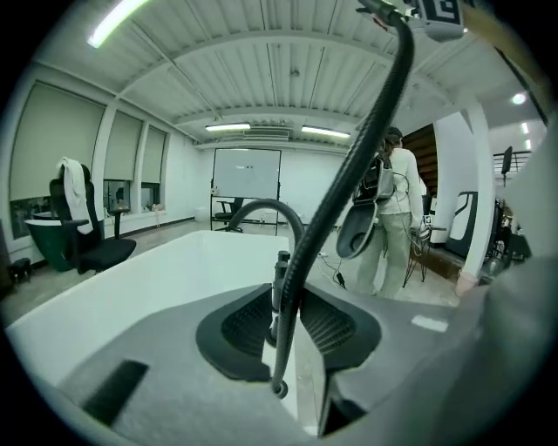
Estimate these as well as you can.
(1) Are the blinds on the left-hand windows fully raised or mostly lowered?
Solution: mostly lowered
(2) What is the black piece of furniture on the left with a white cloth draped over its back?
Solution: chair
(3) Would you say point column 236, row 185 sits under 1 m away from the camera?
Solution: no
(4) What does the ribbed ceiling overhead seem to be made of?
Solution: corrugated metal
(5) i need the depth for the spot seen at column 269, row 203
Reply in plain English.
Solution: About 0.29 m from the camera.
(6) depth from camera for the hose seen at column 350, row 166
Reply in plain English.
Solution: 0.08 m.
